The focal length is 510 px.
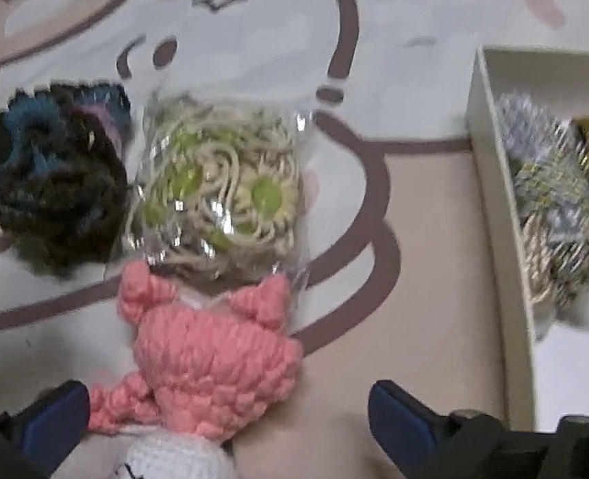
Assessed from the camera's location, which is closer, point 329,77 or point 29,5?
point 329,77

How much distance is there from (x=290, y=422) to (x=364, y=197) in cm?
10.7

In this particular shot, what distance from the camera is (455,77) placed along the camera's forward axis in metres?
0.27

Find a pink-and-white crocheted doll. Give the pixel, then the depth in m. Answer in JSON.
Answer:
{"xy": [202, 382], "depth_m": 0.164}

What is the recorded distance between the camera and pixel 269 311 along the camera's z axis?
0.17 metres

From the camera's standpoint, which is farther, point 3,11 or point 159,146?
point 3,11

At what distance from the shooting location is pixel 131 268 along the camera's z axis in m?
0.19

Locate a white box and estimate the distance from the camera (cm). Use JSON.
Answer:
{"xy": [497, 197], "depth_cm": 19.5}

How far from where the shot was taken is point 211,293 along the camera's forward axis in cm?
19.1

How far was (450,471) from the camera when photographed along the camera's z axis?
2.84 inches

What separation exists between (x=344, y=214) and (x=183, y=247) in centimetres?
7.7

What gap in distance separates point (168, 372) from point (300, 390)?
0.182 ft

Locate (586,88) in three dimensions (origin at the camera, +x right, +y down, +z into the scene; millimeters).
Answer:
(152, -77, 223)

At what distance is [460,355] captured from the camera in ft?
0.65

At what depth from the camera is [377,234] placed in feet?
0.74

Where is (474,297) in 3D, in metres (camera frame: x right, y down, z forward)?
(0.078, 0.024, 0.210)

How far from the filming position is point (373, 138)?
0.25 metres

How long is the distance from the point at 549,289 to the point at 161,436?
0.505 feet

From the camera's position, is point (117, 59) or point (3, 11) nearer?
point (117, 59)
